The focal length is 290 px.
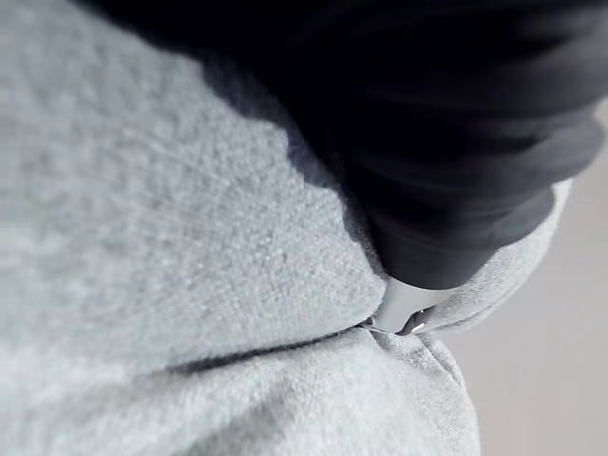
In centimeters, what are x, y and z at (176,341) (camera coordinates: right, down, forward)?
(-2.8, 2.2, 6.0)

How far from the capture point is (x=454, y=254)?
68 mm

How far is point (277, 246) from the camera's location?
64mm

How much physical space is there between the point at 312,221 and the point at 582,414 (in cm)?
70.3

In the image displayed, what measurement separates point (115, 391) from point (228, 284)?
0.027 metres

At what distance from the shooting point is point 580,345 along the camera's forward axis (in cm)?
49.8

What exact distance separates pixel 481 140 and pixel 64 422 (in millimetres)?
83

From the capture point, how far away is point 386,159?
0.059 meters

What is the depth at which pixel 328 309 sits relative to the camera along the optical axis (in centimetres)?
7.2

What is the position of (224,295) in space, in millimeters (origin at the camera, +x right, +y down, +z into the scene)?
(-19, 13, 62)

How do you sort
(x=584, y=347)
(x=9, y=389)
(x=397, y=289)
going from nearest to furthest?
(x=9, y=389), (x=397, y=289), (x=584, y=347)

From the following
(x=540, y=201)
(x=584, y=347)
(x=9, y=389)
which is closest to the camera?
(x=9, y=389)

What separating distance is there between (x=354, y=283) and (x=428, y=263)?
1.9 cm

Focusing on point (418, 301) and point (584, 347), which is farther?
point (584, 347)

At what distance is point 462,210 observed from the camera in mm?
60

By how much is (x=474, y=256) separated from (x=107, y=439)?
82 mm

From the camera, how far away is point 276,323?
0.070m

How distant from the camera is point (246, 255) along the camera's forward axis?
0.061 m

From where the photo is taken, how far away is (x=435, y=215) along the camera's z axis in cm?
6.3

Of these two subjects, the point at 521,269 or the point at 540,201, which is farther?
the point at 521,269

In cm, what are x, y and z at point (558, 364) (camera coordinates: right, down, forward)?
(44.1, 22.9, 51.3)

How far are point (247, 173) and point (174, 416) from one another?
0.050 meters

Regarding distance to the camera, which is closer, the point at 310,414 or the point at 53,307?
the point at 53,307
